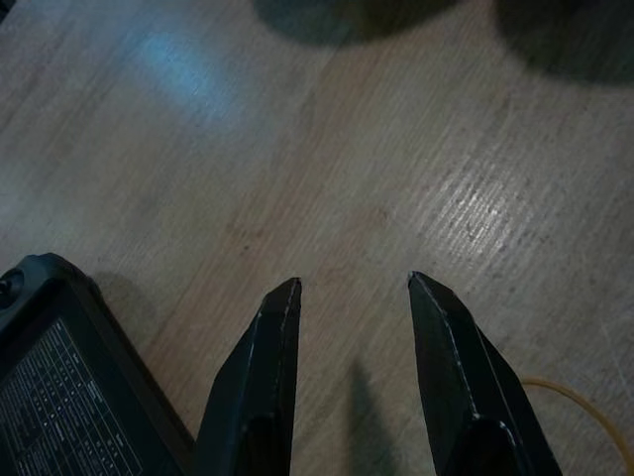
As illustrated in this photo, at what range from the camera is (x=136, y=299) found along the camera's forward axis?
207mm

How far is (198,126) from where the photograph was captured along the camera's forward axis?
22.9cm

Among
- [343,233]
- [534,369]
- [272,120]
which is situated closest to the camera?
[534,369]

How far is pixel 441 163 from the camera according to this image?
0.159 metres

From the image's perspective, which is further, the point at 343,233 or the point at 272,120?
the point at 272,120

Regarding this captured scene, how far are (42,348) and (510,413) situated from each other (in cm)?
20.3

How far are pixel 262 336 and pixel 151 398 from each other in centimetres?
11.5

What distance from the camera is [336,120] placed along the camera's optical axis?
7.38 inches

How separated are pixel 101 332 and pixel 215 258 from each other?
0.060 metres

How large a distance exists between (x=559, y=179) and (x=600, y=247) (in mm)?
26

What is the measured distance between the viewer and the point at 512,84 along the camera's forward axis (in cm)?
15.6

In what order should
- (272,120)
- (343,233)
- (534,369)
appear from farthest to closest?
1. (272,120)
2. (343,233)
3. (534,369)

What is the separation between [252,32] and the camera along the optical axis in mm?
233

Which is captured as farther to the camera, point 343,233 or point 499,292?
point 343,233

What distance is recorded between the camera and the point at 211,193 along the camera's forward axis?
208 mm

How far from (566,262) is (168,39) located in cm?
26.9

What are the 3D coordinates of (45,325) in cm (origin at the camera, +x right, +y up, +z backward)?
(-13.2, -4.3, -19.2)

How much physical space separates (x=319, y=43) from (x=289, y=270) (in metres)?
0.120

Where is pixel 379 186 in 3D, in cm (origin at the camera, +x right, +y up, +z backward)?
(2.5, 2.1, -16.7)

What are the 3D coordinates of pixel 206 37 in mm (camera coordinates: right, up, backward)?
(-71, 125, -252)

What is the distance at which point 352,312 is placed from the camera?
0.510 ft

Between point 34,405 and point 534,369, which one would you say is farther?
point 34,405

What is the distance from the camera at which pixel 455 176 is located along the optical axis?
155 millimetres
